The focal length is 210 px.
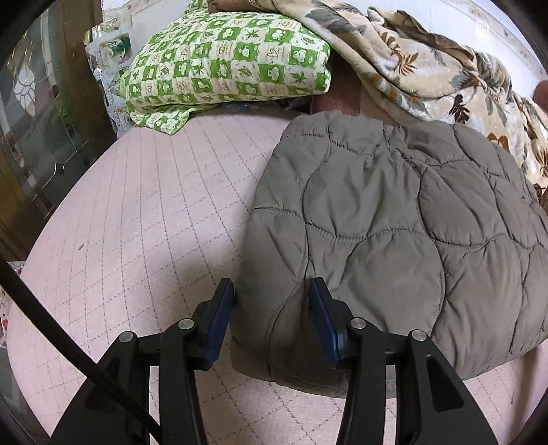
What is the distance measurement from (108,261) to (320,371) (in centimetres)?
26.3

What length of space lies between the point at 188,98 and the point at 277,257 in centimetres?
41.2

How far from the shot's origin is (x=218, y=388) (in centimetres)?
13.1

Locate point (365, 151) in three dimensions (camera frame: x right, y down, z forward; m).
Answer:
(0.087, -0.073, 0.176)

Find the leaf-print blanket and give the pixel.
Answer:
(428, 65)

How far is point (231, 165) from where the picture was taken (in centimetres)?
31.0

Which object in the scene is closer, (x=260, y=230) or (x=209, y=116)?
(x=260, y=230)

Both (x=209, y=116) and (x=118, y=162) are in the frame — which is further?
(x=209, y=116)

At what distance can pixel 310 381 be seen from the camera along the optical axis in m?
0.093

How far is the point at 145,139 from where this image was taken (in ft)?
1.267

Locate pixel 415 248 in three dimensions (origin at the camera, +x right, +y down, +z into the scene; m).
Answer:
(0.090, 0.012, 0.110)

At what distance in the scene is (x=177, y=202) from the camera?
10.43 inches

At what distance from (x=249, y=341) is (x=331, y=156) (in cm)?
15.7

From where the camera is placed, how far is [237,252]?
0.705 ft

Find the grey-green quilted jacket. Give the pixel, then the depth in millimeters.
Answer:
[394,219], 125 millimeters

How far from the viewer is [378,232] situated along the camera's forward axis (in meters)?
0.123

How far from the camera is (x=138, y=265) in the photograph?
0.203 m

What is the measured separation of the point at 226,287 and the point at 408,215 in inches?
4.97
